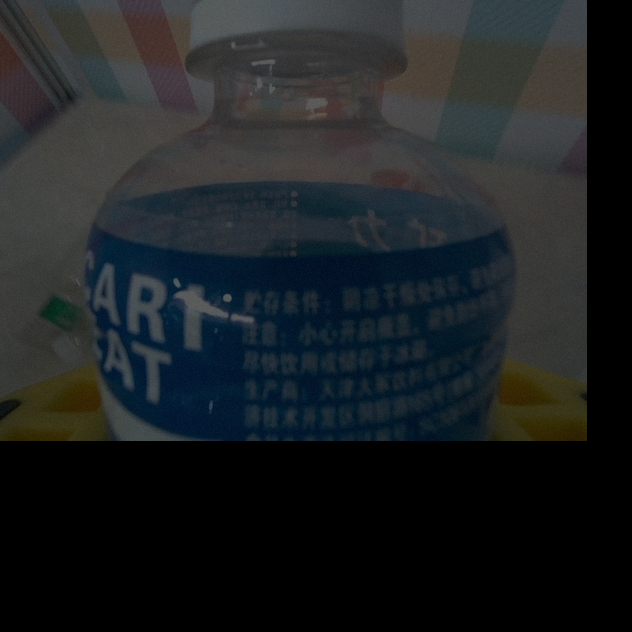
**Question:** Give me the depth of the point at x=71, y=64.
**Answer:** about 72.9 centimeters

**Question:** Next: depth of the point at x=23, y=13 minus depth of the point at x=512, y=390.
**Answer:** about 59.9 centimeters

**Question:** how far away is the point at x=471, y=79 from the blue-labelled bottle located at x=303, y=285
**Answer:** about 51.9 centimeters

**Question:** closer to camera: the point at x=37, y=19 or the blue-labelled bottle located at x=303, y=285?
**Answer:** the blue-labelled bottle located at x=303, y=285

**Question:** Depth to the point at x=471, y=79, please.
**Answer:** about 46.8 centimeters

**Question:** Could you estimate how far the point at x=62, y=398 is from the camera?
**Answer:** about 6.4 centimeters

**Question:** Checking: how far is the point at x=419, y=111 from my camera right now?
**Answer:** about 52.9 centimeters

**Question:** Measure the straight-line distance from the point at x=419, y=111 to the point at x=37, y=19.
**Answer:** about 70.7 centimeters

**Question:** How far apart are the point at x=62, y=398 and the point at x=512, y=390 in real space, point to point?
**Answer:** about 8.1 centimeters

